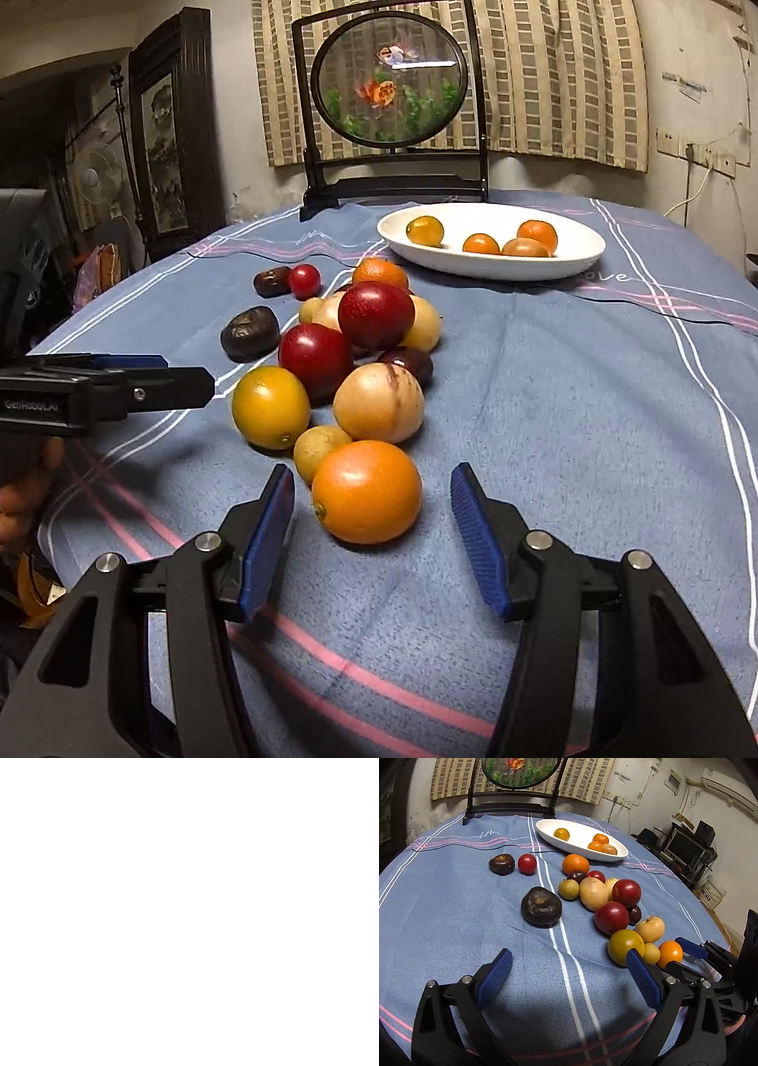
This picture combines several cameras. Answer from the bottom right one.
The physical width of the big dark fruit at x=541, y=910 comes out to 4.6 cm.
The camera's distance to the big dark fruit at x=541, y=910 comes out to 14.8 cm.
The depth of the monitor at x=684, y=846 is 108.3 cm.
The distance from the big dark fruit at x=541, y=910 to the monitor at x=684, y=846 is 172.2 cm.
